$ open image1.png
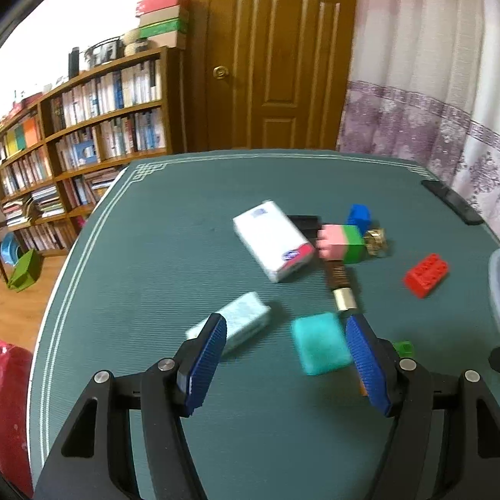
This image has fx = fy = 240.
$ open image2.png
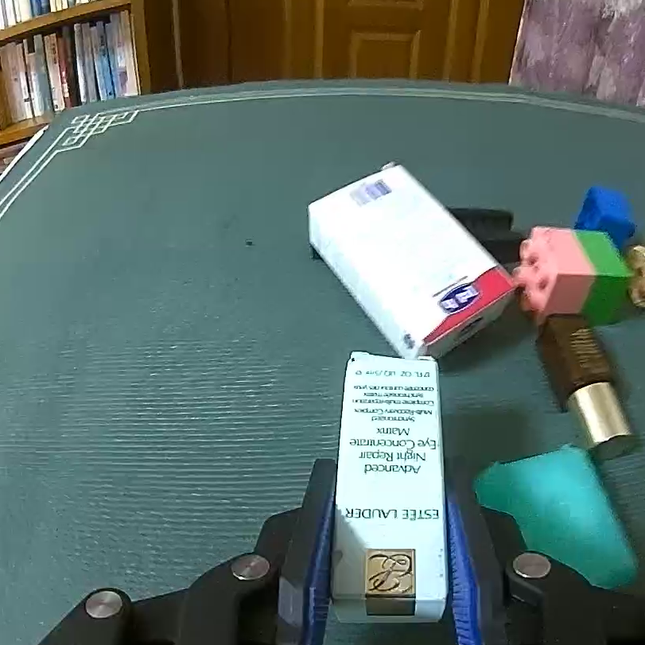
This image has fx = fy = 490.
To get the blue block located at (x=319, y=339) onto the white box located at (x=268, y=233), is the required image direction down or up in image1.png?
Up.
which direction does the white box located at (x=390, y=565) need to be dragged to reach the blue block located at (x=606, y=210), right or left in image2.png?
Right.
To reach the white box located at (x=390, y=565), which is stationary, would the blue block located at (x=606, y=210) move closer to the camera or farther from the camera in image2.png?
Closer.
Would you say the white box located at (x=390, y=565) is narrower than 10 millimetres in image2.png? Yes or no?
No.
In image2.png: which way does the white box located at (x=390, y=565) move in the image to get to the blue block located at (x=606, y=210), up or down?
Up.
